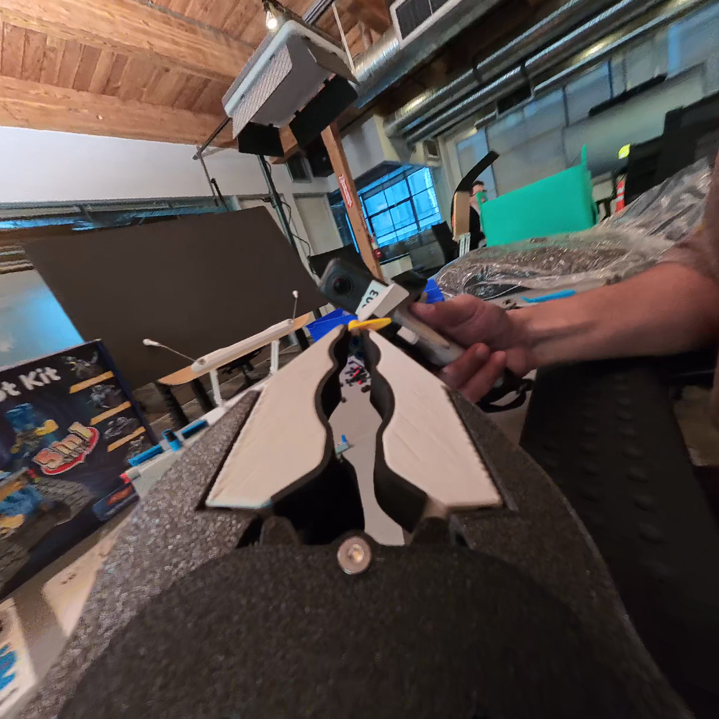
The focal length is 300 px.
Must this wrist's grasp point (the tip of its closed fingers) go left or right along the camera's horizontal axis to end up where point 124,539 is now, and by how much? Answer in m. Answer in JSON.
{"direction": "left", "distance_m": 0.044}

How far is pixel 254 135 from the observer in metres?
0.84

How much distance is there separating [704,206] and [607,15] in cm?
567.7

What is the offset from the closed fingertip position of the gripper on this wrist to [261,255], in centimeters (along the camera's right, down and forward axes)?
(-21.9, -21.7, 51.9)

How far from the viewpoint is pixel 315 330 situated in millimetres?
753

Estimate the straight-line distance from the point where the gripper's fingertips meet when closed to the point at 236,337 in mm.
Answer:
488

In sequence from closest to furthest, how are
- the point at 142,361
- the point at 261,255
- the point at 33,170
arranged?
the point at 142,361 → the point at 261,255 → the point at 33,170

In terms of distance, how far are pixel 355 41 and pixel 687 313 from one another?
15.727ft

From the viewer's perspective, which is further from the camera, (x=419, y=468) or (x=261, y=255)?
(x=261, y=255)

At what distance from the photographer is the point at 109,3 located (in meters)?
2.34

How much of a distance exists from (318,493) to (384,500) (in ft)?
0.06

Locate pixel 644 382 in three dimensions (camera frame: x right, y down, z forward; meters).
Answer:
(0.247, 0.020, 0.262)

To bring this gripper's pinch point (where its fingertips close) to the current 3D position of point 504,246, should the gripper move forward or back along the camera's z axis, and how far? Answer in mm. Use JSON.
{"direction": "forward", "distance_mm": 725}

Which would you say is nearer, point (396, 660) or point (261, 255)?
point (396, 660)

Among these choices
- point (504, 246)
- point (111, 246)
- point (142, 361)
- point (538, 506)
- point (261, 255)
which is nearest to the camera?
point (538, 506)

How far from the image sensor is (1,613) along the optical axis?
0.30 m

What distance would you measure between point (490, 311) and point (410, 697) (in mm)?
262

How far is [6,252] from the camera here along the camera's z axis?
2.94m

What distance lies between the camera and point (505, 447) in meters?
0.08

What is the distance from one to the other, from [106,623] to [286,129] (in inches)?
237.22

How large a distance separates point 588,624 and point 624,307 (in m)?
0.33

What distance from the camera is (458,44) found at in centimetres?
404.7

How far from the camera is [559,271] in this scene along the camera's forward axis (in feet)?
2.27

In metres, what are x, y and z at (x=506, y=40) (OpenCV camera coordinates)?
(1.975, -4.279, 4.043)

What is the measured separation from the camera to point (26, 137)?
2.84 meters

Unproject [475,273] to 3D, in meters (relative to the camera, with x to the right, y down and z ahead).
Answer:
(0.299, -0.222, 0.781)

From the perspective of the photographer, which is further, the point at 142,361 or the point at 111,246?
the point at 111,246
